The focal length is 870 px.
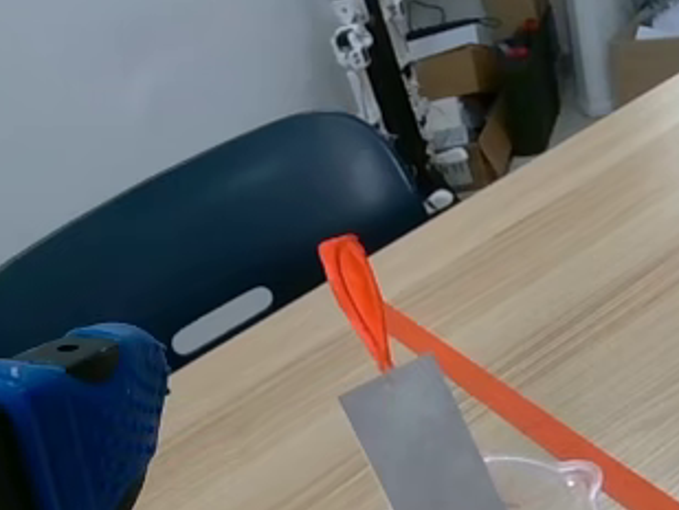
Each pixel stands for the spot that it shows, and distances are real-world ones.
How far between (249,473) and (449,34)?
2.167m

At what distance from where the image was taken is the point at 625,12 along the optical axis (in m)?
2.489

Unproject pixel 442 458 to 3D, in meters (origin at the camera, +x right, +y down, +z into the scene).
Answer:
(0.041, 0.081, 0.337)

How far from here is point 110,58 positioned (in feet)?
4.716

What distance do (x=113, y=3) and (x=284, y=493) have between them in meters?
1.136

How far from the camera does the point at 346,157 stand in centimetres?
84.6

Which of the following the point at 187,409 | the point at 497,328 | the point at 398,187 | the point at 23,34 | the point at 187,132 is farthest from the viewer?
the point at 187,132

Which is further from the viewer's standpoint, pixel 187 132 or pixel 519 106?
pixel 519 106

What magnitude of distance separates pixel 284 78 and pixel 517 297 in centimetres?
132.2

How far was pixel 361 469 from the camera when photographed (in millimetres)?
502

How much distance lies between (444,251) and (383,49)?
1489mm

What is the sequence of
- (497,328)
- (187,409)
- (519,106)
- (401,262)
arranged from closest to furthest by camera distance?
1. (497,328)
2. (187,409)
3. (401,262)
4. (519,106)

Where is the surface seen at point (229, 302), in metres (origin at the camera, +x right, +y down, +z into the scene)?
(-0.103, 0.047, 0.830)

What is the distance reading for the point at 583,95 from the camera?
2640 millimetres

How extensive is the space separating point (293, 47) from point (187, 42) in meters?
0.344

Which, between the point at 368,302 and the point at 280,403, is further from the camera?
the point at 280,403

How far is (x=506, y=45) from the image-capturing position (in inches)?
100.34

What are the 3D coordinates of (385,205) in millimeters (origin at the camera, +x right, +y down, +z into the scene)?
(45, -45, 840)

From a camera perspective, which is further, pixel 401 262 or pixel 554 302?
pixel 401 262

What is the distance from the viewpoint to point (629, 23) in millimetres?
2494

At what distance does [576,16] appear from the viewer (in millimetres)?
2510

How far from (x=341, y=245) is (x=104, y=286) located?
49.0 centimetres

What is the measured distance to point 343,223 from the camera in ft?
2.767
